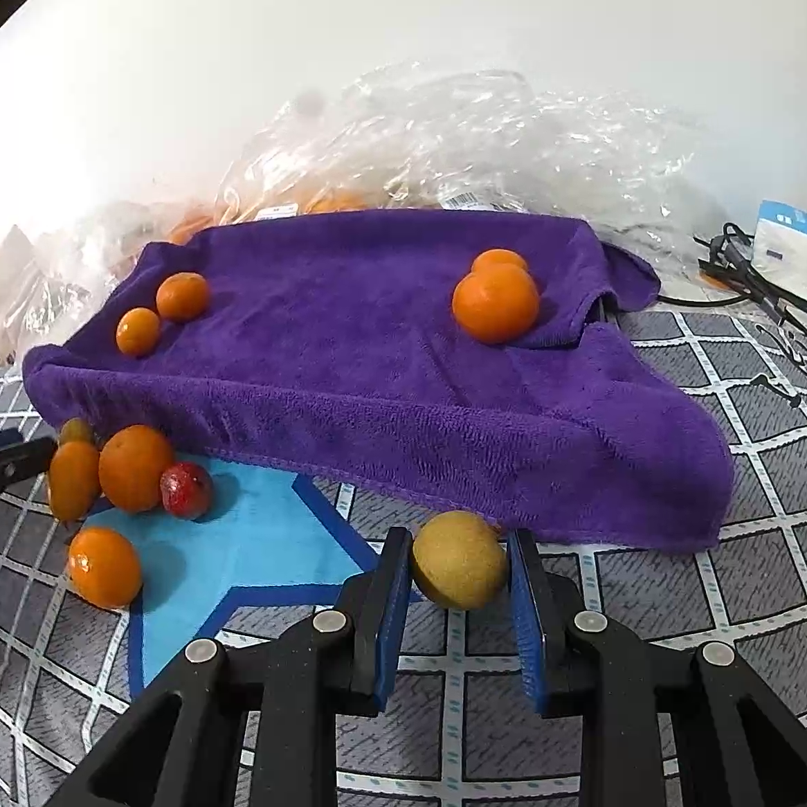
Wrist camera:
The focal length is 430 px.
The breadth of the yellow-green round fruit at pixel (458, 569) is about 2.5 centimetres.
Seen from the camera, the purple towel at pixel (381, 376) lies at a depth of 19.6 centimetres.
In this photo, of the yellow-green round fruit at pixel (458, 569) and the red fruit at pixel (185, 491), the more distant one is the red fruit.
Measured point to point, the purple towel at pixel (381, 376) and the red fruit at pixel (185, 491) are 10.2 centimetres apart.
